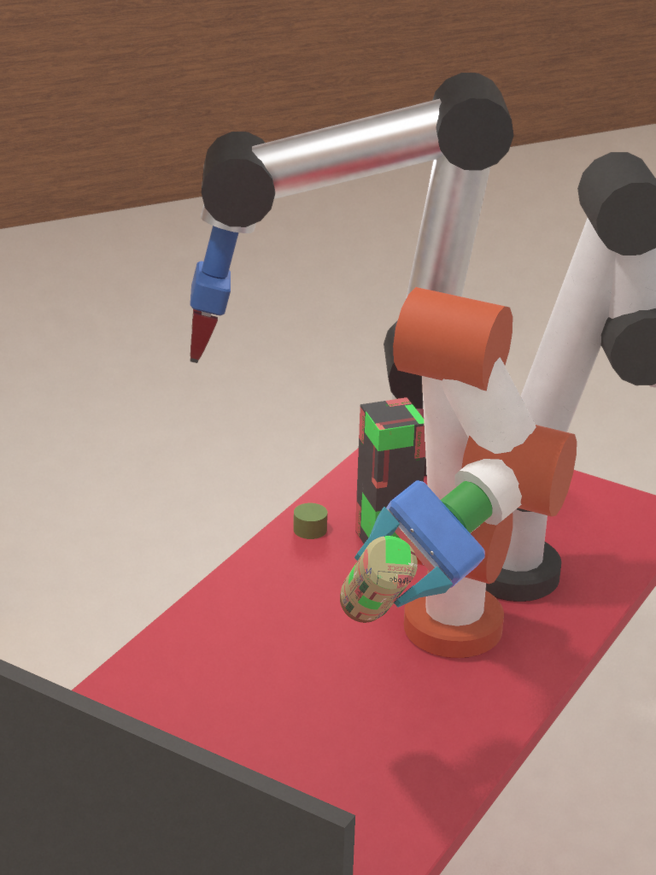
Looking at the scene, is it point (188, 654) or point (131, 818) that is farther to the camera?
point (188, 654)

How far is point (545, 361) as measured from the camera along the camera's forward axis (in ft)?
6.881

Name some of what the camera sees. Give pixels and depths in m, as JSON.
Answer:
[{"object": "box", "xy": [387, 457], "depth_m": 2.239}, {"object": "jar", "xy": [377, 578], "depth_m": 1.753}]

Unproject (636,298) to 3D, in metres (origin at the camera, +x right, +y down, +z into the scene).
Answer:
(0.386, -0.173, 2.023)

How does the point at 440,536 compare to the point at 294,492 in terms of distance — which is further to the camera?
the point at 294,492

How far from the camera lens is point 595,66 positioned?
18.878 feet

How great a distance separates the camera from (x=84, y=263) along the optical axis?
15.740ft

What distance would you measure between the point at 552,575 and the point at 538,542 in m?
0.052

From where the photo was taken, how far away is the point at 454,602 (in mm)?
2112

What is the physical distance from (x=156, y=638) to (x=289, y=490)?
1.597 metres

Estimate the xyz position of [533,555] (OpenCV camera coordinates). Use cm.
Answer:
(28.3, 16.3, 223.5)

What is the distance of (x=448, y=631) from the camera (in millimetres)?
2118

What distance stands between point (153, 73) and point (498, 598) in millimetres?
3160

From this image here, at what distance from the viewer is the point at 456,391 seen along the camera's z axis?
1.867 metres

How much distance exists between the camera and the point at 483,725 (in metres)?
2.011

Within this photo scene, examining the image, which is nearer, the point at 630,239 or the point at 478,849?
the point at 630,239

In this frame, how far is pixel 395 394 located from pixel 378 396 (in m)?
1.677

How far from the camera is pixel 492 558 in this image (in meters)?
2.064
